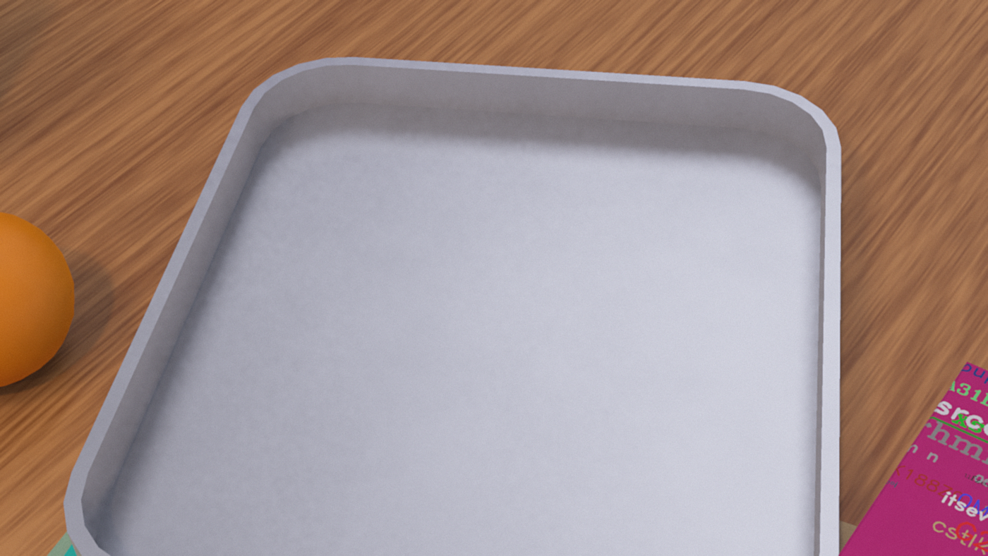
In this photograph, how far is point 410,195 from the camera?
561 mm

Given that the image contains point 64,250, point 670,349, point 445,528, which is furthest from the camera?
point 64,250

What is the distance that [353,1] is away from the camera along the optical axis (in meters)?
0.663

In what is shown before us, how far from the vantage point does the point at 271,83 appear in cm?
58.4

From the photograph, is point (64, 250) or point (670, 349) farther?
point (64, 250)

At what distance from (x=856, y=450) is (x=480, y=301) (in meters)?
0.137

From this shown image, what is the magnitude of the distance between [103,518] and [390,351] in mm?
108

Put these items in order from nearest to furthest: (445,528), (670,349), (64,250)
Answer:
(445,528) → (670,349) → (64,250)

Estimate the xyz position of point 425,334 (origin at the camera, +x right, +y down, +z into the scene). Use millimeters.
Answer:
(-23, 19, 509)

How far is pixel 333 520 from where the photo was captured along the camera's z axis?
455 mm

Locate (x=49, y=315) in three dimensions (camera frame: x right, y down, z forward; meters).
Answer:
(-0.144, 0.012, 0.483)

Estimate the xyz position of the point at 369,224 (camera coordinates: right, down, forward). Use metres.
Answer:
(-0.046, -0.020, 0.551)

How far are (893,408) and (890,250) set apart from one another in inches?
2.96

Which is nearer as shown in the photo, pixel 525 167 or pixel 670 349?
pixel 670 349

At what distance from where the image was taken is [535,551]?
0.443m

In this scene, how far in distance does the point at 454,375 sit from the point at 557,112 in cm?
14.2

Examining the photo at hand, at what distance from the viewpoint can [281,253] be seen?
542 millimetres

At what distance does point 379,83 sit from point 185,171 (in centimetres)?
8.4

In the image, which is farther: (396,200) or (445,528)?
(396,200)

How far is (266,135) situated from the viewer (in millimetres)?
589

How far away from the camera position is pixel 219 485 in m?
0.467

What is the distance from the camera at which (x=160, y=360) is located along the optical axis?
499 millimetres
